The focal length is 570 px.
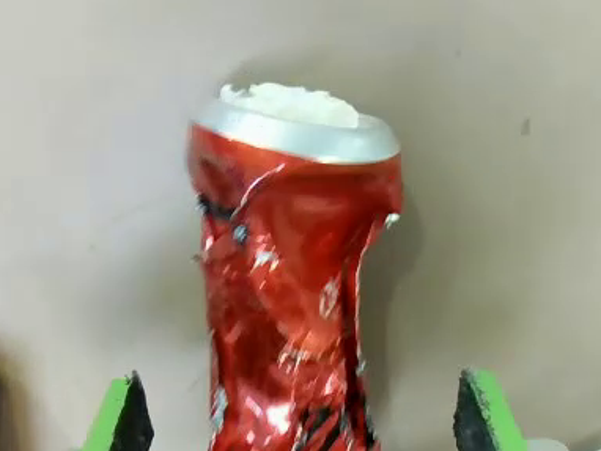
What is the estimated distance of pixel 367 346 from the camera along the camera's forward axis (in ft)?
0.62

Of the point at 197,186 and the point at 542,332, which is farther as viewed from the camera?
the point at 542,332

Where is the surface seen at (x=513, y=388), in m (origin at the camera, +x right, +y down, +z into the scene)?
(0.078, 0.059, 0.192)

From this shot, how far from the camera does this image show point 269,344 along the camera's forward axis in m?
0.14

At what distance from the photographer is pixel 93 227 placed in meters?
0.18

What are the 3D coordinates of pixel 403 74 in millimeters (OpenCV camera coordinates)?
(31, -45, 165)

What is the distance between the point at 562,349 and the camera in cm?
18.8

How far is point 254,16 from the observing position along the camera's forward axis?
16.1cm

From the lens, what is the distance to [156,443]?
0.20 m

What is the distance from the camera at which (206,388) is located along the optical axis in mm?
195

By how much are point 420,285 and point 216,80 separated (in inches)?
3.59

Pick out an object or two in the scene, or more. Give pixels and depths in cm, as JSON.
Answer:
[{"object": "red can", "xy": [291, 338], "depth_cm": 14.1}]

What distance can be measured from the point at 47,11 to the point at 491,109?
0.468ft

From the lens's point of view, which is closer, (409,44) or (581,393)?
(409,44)

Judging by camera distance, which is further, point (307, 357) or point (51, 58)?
point (51, 58)

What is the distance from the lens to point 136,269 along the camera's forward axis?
0.603 ft

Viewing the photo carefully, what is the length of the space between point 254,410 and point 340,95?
0.09 metres

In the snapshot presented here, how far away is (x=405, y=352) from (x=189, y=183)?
0.299ft
